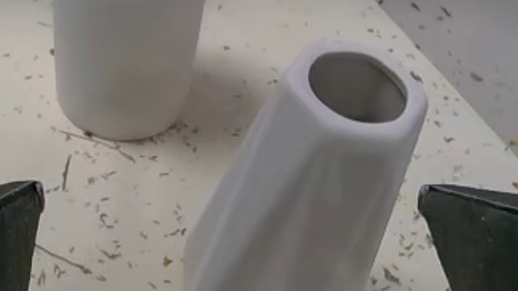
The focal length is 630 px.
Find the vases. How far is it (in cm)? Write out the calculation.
Position in the image: (293, 218)
Endpoints: (223, 179), (380, 243)
Span in pixels = √((380 - 223)² + (243 - 179)²) = 170 px
True span ≈ 5.6 cm
Distance from the camera = focal length × true span / span in pixels = 630 × 5.6 / 170 = 20.8 cm
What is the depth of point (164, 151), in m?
0.342
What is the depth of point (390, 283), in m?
0.306
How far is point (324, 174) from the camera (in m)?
0.176
